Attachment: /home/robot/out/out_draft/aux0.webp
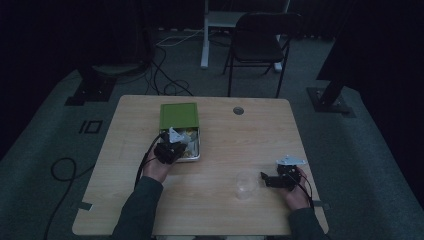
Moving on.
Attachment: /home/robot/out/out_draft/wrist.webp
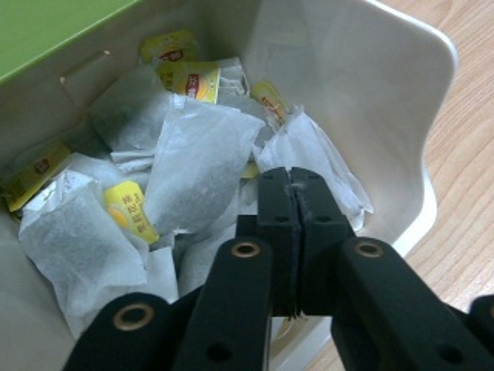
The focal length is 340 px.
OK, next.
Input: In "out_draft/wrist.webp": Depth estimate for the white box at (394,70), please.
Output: 4.1 inches
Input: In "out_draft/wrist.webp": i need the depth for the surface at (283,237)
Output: 3.1 inches
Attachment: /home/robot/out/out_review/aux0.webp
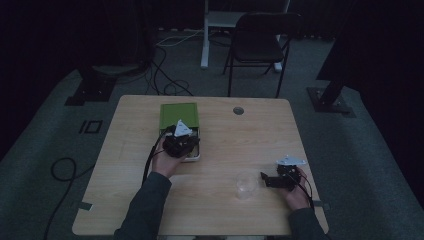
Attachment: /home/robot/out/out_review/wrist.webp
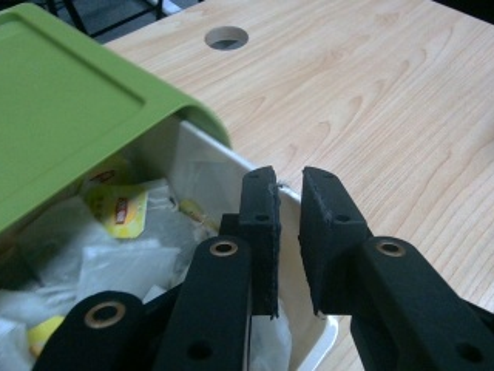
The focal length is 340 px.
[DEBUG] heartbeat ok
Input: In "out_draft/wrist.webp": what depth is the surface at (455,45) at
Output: 9.7 inches
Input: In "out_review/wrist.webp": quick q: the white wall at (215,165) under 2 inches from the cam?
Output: no
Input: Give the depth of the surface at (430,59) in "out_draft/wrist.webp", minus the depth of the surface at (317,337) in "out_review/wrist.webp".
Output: -1.8 inches
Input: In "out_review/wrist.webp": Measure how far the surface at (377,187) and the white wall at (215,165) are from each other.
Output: 6.6 inches
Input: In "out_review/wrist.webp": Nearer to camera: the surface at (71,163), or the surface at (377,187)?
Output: the surface at (71,163)
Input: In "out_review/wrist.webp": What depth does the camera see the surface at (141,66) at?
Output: 14.1 inches
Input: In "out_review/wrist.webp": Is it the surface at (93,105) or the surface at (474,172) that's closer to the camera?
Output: the surface at (93,105)
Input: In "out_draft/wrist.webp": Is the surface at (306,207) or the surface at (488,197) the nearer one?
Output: the surface at (306,207)
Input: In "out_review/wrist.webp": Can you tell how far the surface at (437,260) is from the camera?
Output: 8.7 inches
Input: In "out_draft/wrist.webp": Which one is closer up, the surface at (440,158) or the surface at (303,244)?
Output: the surface at (303,244)
